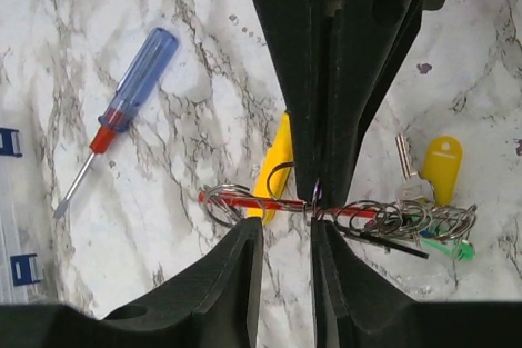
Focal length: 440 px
how long is the yellow tag at (x=443, y=155)
Round it.
4 cm
Before I do anything, I need to know how wide the yellow tag at (x=443, y=155) is. Round it.
2 cm
How far is the blue-and-red screwdriver from where the picture was taken? Round it.
36 cm
For this image, determine the depth of the yellow tag at (x=443, y=155). Round it.
28 cm
